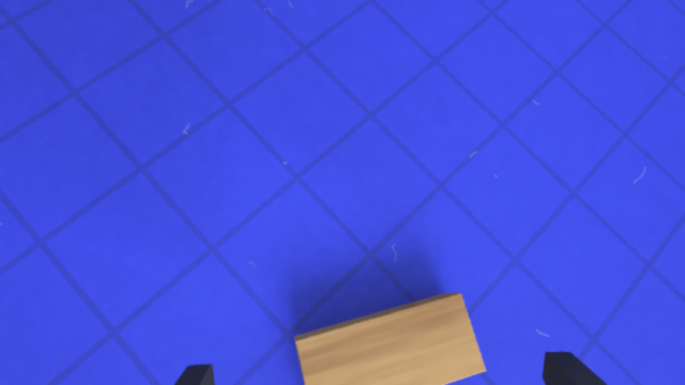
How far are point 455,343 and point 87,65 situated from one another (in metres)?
0.20

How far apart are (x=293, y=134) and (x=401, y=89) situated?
0.196ft

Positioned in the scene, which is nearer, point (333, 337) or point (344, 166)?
point (333, 337)

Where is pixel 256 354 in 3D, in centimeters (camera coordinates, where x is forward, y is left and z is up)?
(15.6, 3.5, -6.5)

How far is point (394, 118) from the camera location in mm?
191

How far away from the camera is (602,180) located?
195 mm

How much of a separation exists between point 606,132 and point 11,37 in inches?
11.59

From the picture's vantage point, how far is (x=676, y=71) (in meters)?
0.22

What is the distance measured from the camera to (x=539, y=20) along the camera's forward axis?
217 mm

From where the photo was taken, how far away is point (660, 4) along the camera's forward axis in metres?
0.23

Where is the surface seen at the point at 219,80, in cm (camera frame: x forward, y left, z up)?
(18.5, 5.8, 5.3)

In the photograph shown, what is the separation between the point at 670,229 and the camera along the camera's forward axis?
0.632 ft

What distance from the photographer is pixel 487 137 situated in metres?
0.19

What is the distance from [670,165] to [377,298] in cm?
17.1

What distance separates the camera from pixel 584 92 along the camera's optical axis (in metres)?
0.21

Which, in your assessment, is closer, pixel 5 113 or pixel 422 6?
pixel 5 113

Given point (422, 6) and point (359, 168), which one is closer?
point (359, 168)
